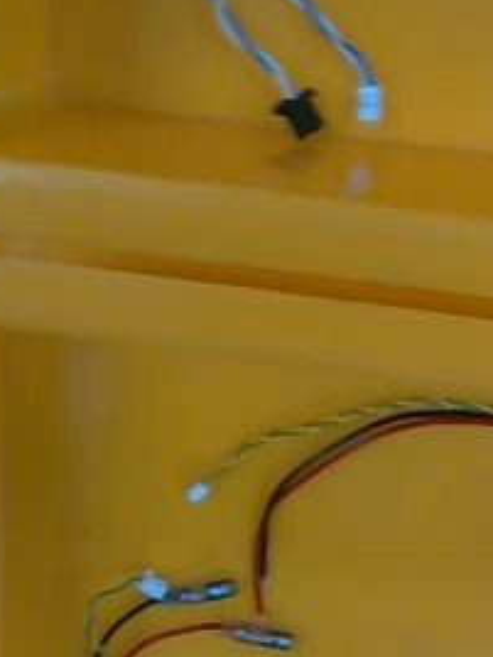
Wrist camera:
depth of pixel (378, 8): 9.1 inches
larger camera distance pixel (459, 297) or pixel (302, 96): pixel (302, 96)
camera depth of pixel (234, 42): 9.3 inches
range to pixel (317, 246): 7.3 inches
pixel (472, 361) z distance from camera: 7.4 inches
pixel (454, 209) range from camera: 7.4 inches
